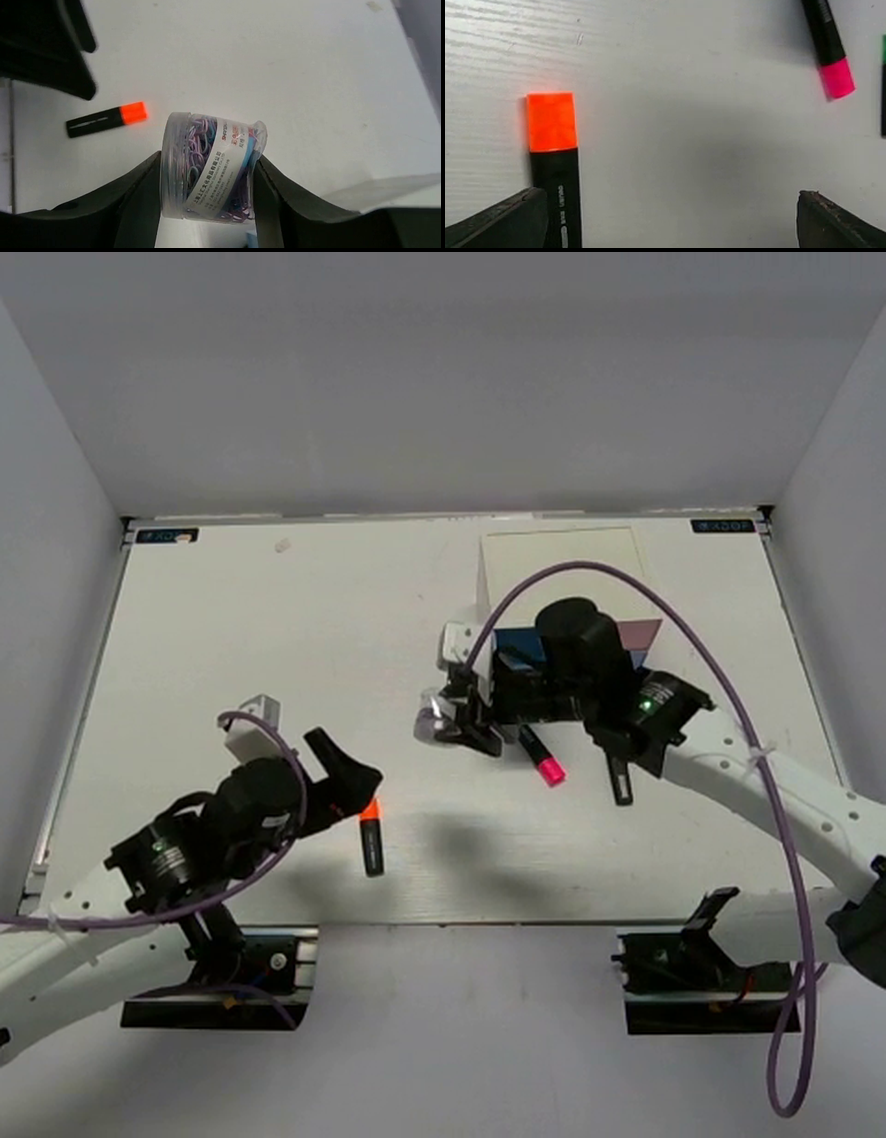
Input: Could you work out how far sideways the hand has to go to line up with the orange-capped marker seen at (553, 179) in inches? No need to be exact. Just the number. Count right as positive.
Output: -3
